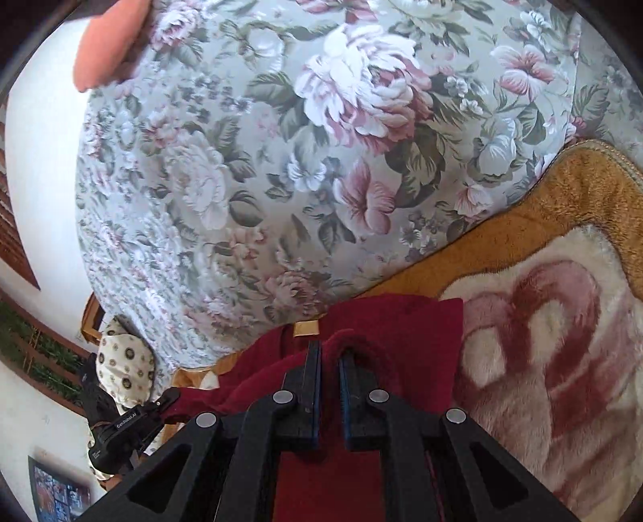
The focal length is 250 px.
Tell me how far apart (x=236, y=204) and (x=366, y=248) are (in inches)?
6.25

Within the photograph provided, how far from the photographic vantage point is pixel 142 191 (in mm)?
300

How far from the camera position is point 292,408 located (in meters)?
0.075

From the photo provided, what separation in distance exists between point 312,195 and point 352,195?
39 mm

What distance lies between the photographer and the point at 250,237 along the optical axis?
28.2cm

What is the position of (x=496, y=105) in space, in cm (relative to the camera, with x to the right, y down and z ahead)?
(13.5, -14.0, 11.8)

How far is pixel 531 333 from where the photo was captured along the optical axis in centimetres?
11.8

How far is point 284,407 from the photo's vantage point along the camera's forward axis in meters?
0.073

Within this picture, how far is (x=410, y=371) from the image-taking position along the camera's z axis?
5.85 inches

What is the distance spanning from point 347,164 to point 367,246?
8.4 cm

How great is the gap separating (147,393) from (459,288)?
867mm

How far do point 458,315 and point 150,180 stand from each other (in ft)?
1.385

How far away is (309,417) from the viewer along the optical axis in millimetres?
72

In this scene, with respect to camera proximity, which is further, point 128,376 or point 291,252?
point 128,376

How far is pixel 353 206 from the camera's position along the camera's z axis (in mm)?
222

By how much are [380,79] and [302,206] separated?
14.6 centimetres

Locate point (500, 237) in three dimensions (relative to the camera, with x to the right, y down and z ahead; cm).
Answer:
(15.1, -4.0, 16.9)

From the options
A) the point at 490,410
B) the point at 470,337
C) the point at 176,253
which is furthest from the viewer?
the point at 176,253

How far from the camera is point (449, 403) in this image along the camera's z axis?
0.141m

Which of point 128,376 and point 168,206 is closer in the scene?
point 168,206

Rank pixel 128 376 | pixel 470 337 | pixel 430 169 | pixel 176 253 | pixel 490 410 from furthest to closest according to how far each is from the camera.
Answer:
pixel 128 376 > pixel 176 253 > pixel 430 169 > pixel 470 337 > pixel 490 410

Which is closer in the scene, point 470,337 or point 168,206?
point 470,337

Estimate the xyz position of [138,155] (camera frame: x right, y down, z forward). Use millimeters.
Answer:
(-277, -194, 253)
